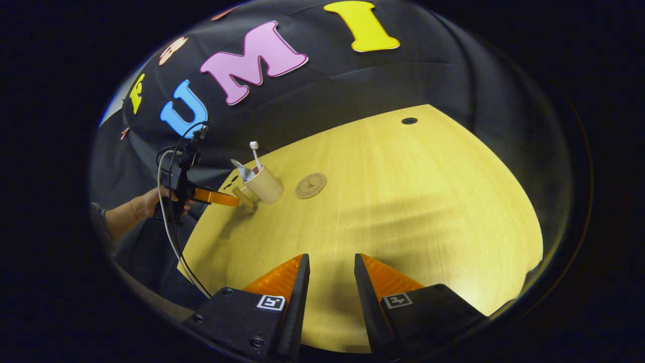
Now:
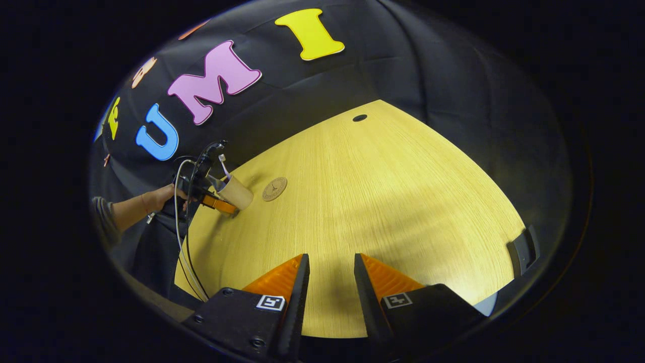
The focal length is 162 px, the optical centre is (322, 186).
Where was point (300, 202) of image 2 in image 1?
[340, 206]
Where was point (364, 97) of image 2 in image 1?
[413, 99]
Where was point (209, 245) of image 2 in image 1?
[225, 234]
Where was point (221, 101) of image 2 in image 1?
[260, 82]
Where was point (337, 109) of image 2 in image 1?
[385, 107]
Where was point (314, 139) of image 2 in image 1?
[358, 136]
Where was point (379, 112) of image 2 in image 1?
[428, 117]
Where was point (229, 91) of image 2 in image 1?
[269, 72]
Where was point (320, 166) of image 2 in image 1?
[366, 168]
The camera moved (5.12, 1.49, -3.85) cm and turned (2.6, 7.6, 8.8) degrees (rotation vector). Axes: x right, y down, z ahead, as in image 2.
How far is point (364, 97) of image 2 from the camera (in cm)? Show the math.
Same point in image 1: (413, 99)
Lens distortion: too large to triangulate
Estimated depth: about 57.1 cm
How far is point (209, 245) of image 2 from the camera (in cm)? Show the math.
Same point in image 1: (225, 234)
Lens distortion: too large to triangulate
Estimated depth: about 42.1 cm
